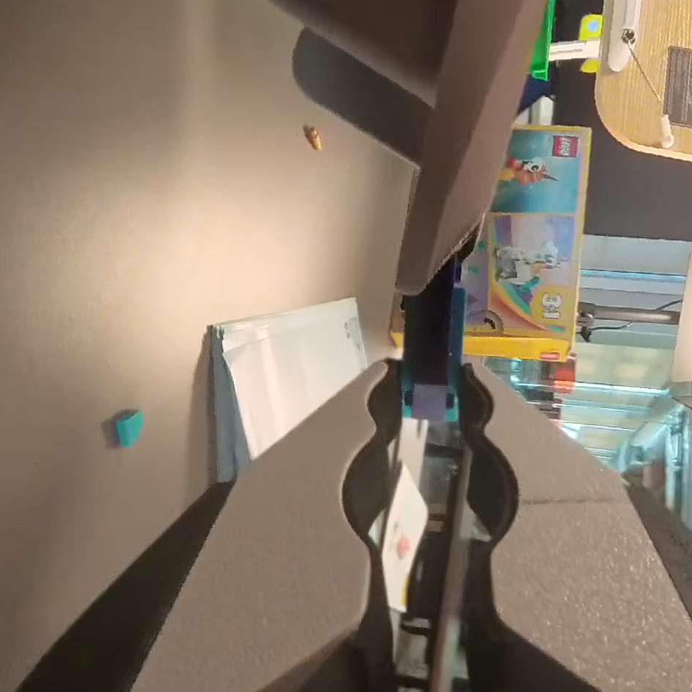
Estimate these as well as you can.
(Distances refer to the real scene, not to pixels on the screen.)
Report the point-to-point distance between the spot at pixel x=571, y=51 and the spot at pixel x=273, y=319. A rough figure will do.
18 in

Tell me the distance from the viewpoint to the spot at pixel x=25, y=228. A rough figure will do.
6 in

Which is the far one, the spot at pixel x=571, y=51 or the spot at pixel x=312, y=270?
the spot at pixel x=571, y=51

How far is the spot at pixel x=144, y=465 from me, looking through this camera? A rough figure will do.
7 in

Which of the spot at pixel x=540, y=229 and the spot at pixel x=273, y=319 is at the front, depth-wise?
the spot at pixel x=273, y=319

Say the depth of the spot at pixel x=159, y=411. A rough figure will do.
7 in

